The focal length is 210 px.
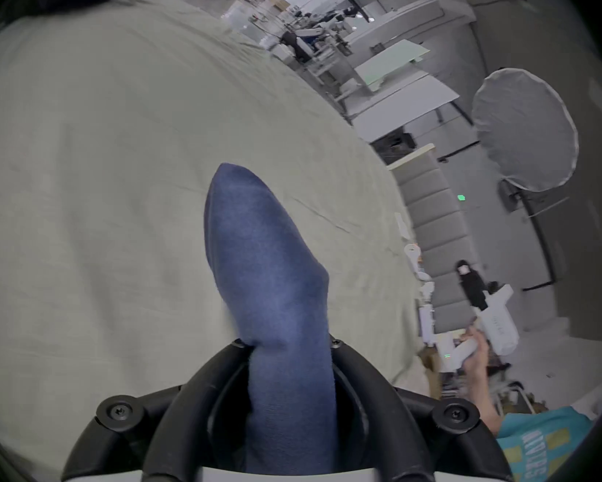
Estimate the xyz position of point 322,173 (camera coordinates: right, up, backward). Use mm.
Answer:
(49, 155, -464)

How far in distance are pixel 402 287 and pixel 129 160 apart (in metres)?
0.76

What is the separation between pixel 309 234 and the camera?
1.116 feet

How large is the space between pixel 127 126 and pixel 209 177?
0.12 meters

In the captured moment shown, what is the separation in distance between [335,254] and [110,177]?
1.164 ft

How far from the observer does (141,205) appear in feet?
0.52

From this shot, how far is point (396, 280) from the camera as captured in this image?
0.62 meters

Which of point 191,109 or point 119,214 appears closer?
point 119,214

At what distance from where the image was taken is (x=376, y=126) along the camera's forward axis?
9.110ft

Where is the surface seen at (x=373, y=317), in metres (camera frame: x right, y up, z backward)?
(0.161, -0.167, -0.420)

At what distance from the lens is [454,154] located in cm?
144.2

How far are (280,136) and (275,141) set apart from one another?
0.03 metres

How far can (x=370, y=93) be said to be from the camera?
3145 millimetres

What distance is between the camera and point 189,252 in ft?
0.60

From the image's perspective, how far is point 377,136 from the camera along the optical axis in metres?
2.69

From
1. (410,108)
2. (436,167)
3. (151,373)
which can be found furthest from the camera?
(410,108)

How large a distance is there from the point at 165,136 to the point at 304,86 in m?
0.74

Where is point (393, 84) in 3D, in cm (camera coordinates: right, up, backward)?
(168.7, 277.0, -278.4)

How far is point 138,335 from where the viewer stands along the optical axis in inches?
4.88

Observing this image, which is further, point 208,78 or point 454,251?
point 454,251

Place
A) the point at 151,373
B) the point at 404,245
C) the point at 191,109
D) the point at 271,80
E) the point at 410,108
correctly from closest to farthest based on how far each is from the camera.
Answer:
the point at 151,373, the point at 191,109, the point at 271,80, the point at 404,245, the point at 410,108

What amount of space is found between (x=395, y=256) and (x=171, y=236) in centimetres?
68.0

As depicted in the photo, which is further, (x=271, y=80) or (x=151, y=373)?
(x=271, y=80)
